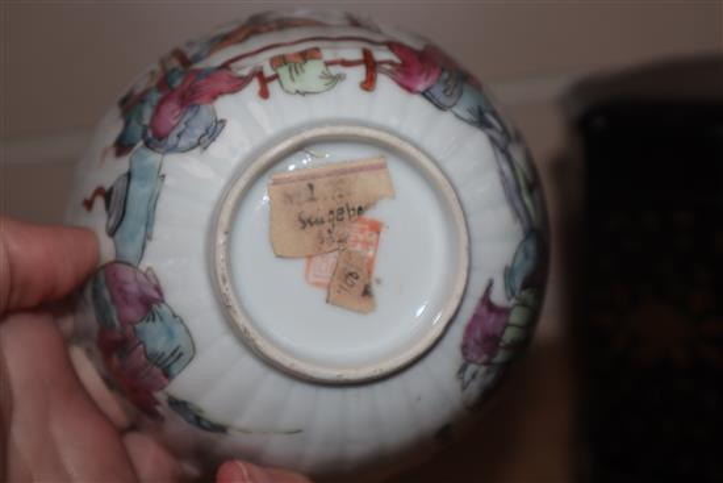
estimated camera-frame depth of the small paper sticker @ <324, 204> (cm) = 29.7
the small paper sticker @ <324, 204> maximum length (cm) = 3.1
